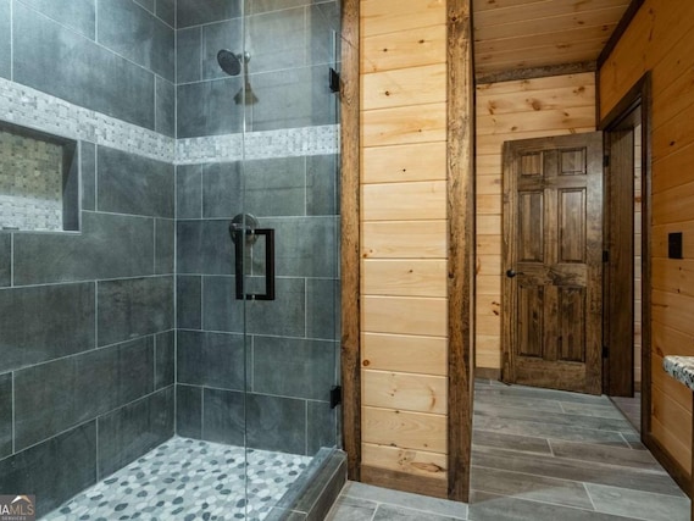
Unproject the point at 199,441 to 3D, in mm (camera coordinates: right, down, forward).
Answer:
(-808, 991, 2156)

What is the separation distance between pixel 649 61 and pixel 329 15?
1807 millimetres

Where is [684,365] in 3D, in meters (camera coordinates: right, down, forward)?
(0.74, 0.23, 0.86)

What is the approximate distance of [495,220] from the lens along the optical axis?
11.0 feet

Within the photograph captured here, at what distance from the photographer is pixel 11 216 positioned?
5.05ft

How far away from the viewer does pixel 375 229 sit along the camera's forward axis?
1.82 m

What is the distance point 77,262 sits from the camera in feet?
5.74

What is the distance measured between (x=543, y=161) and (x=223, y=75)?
8.05 feet

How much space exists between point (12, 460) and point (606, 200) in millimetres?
3758

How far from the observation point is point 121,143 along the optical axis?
75.8 inches

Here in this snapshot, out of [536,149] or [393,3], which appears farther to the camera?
[536,149]

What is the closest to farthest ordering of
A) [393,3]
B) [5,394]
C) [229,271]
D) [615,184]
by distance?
1. [5,394]
2. [393,3]
3. [229,271]
4. [615,184]

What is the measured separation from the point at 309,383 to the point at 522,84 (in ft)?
9.80

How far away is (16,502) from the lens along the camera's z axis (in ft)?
4.96

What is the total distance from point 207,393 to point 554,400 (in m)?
2.40

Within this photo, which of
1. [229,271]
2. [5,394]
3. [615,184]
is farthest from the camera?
[615,184]

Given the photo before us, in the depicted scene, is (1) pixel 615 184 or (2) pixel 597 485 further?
(1) pixel 615 184

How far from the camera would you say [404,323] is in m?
1.78

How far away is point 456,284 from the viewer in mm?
1687

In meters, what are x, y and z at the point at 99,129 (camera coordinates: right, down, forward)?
(-1.14, -0.60, 1.82)

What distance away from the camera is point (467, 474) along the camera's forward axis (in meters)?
1.69

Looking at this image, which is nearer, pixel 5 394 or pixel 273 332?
pixel 5 394

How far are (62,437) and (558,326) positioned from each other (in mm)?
3231
